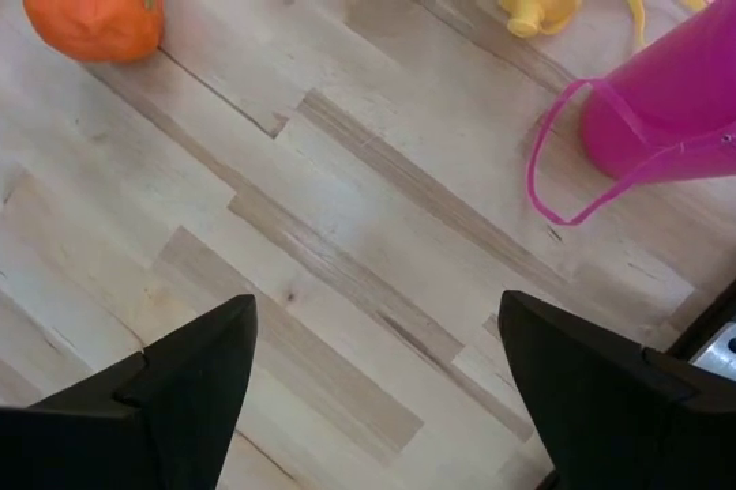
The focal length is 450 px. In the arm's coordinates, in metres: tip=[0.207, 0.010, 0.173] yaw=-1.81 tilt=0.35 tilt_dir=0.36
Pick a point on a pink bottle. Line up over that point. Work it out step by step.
Pink bottle: pixel (717, 94)
Where the gripper would land: (421, 250)
Error right in the image ≈ 0.103 m
Error up in the image ≈ 0.065 m
Image right, in the arm's axes = (cos(yaw), sin(yaw)) = (cos(-1.81), sin(-1.81)) = (-0.237, -0.972)
Image up, in the arm's axes = (-sin(yaw), cos(yaw)) = (0.972, -0.237)
Move = error right × image right + error up × image up = 0.103 × (-0.237, -0.972) + 0.065 × (0.972, -0.237) = (0.039, -0.116) m
New position = tip + move = (0.207, 0.010) + (0.039, -0.116) = (0.246, -0.106) m
Distance to move = √(0.039² + (-0.116)²) = 0.122 m
Lined up before moving (within 0.02 m)? 0.122 ≥ 0.02, so no
